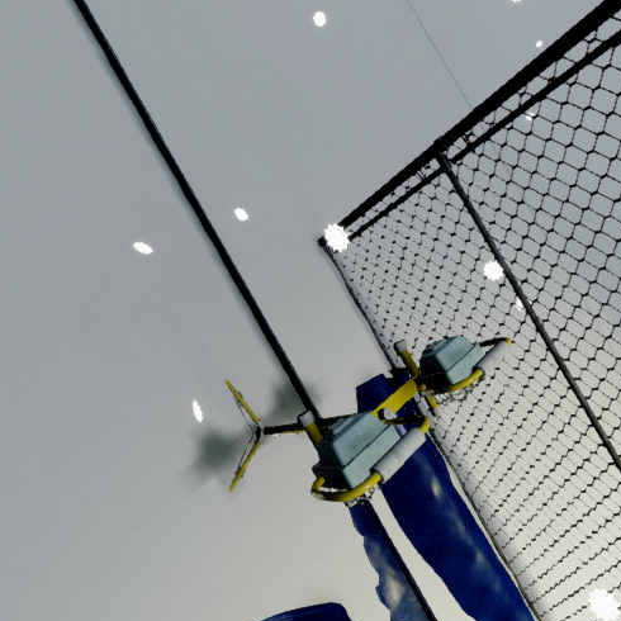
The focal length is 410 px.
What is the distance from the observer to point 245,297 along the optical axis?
342cm

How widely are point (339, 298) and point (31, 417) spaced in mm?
2570

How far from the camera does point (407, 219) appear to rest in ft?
15.5

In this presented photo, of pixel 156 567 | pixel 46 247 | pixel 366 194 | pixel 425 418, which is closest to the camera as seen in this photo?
pixel 425 418

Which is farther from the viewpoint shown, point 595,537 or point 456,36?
point 456,36

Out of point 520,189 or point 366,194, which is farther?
point 520,189

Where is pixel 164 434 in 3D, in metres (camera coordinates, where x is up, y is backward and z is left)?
(-0.87, -2.76, 1.03)

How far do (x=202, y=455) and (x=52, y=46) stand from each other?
137 inches

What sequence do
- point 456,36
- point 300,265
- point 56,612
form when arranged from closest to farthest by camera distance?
point 56,612
point 300,265
point 456,36

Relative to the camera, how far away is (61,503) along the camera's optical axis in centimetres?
231

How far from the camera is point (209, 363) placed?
10.2 feet

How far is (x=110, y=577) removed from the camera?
7.67 ft

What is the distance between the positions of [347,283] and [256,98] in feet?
6.75

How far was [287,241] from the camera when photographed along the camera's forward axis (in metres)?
3.70

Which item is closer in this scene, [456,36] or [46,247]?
[46,247]

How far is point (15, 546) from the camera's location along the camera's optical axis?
7.05 feet

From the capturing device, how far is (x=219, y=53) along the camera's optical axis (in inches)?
158

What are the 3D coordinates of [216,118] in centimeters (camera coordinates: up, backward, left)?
(175, -371, 87)

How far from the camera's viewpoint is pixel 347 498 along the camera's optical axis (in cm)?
132

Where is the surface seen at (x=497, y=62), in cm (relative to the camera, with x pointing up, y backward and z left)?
(473, -820, -355)

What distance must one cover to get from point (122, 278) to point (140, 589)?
6.83ft

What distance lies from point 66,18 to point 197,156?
62.7 inches

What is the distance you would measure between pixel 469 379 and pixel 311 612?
7.44ft
